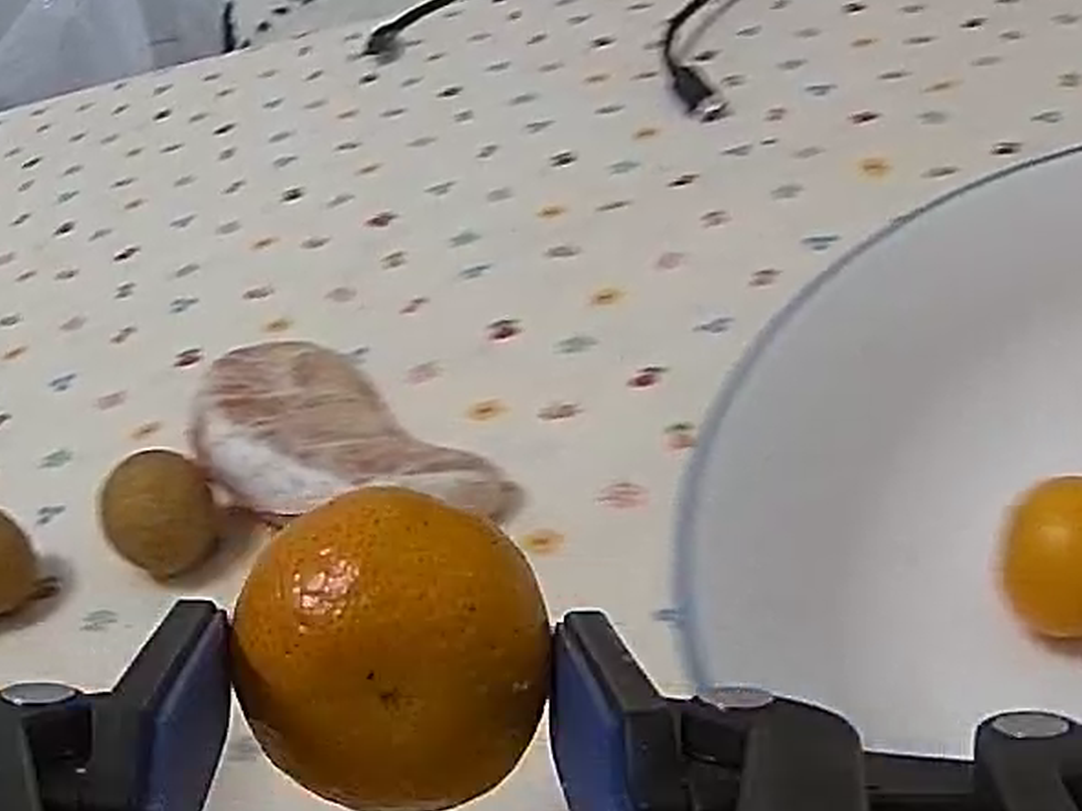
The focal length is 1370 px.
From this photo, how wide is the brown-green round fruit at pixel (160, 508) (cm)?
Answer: About 2.7 cm.
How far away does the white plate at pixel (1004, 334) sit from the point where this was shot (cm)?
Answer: I'd say 23.8 cm.
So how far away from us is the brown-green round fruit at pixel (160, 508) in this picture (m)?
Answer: Around 0.277 m.
